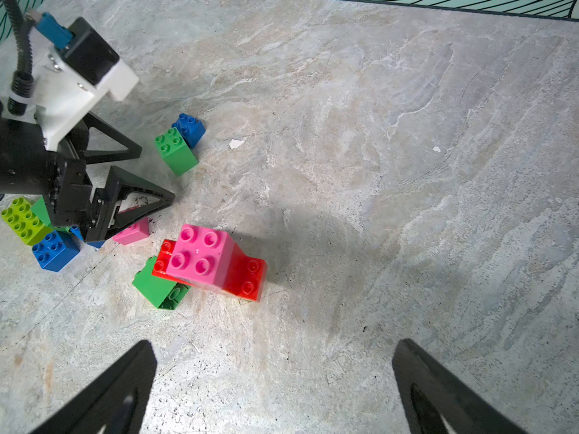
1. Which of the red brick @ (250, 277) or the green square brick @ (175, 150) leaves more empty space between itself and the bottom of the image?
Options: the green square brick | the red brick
the green square brick
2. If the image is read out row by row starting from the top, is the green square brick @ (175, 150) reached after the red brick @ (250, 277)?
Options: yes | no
no
